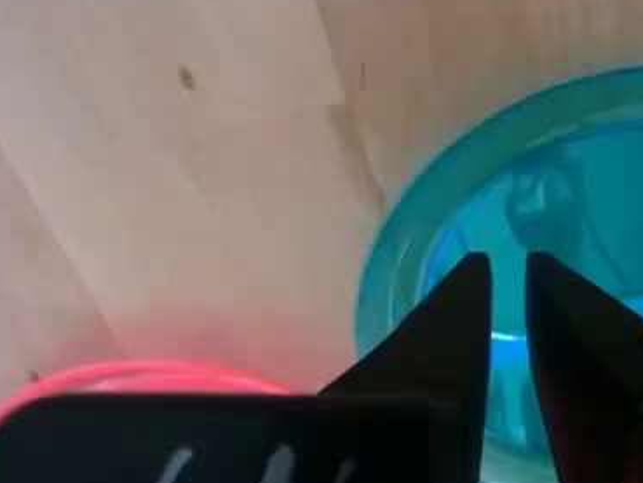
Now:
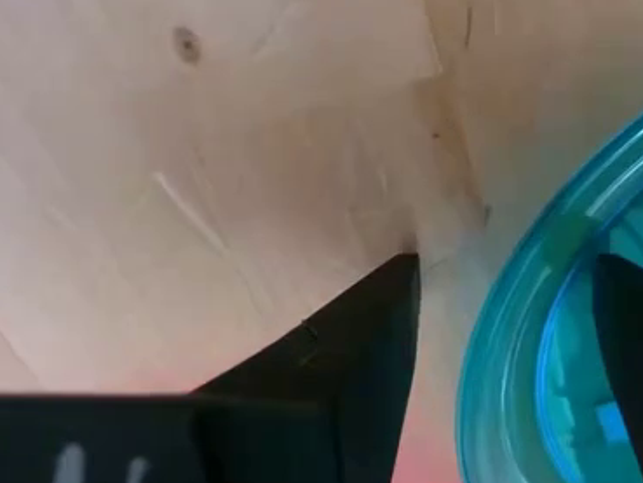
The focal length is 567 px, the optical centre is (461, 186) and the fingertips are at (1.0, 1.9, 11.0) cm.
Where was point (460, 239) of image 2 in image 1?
[363, 211]
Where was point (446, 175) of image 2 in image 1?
[352, 169]
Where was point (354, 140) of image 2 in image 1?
[289, 143]
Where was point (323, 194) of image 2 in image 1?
[270, 177]
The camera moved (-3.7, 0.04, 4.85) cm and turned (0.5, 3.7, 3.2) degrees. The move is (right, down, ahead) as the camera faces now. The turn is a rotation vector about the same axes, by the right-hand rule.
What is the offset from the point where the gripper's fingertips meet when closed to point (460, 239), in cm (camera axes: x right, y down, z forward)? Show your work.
In image 1: (363, 211)
Lens distortion: small
Without the rotation = (363, 211) rotated by (-0.5, -3.7, -3.2) degrees = (326, 223)
Disparity in x = 326 - 460 = -134 px
Pixels from centre = 326 - 461 = -135 px
Depth = (focal length · move right - pixels from centre · move ahead) / disparity = (567 · (-3.7) - (-135) · 4.85) / (-134) = (-2097.9 - (-654.75)) / (-134) = -1443.15 / (-134) = 10.8 cm
Right of the camera = (x - centre x) · depth / focal length = (460 - 461) · 10.8 / 567 = 0.0 cm
Down from the camera = (y - centre y) · depth / focal length = (239 - 186) · 10.8 / 567 = 1.0 cm
From the fingertips = (right, down, depth) - fingertips = (0.0, 1.0, 10.8) - (1.0, 1.9, 11.0) = (-1.0, -0.9, -0.2) cm
If I closed now, would that point be between the fingertips? yes
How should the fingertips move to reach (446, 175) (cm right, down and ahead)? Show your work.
In image 1: (352, 169)
Lens distortion: small
Without the rotation = (352, 169) rotated by (-0.5, -3.7, -3.2) degrees = (313, 181)
Disparity in x = 313 - 446 = -133 px
Pixels from centre = 313 - 461 = -148 px
Depth = (focal length · move right - pixels from centre · move ahead) / disparity = (567 · (-3.7) - (-148) · 4.85) / (-133) = (-2097.9 - (-717.8)) / (-133) = -1380.1 / (-133) = 10.4 cm
Right of the camera = (x - centre x) · depth / focal length = (446 - 461) · 10.4 / 567 = -0.3 cm
Down from the camera = (y - centre y) · depth / focal length = (175 - 186) · 10.4 / 567 = -0.2 cm
From the fingertips = (right, down, depth) - fingertips = (-0.3, -0.2, 10.4) - (1.0, 1.9, 11.0) = (-1.3, -2.1, -0.6) cm
If I closed now, would that point be between the fingertips? no
